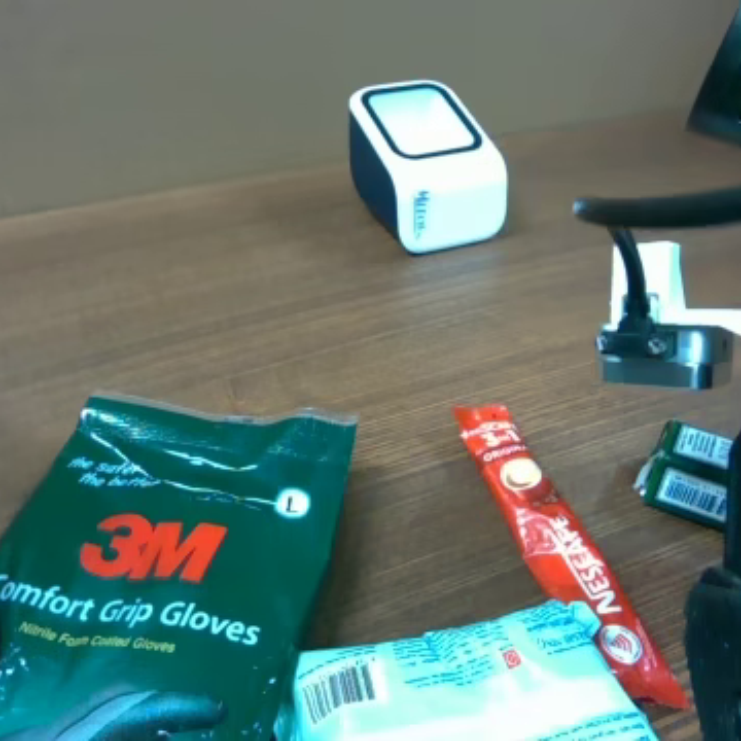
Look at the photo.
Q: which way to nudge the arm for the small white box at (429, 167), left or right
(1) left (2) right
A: (2) right
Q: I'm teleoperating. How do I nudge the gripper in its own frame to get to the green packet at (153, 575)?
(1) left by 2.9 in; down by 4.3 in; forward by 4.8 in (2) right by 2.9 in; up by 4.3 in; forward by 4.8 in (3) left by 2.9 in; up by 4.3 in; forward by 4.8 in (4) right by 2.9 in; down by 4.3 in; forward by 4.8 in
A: (1) left by 2.9 in; down by 4.3 in; forward by 4.8 in
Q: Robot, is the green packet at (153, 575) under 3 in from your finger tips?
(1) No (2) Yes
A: (1) No
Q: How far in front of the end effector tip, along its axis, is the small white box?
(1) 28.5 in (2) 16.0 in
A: (2) 16.0 in
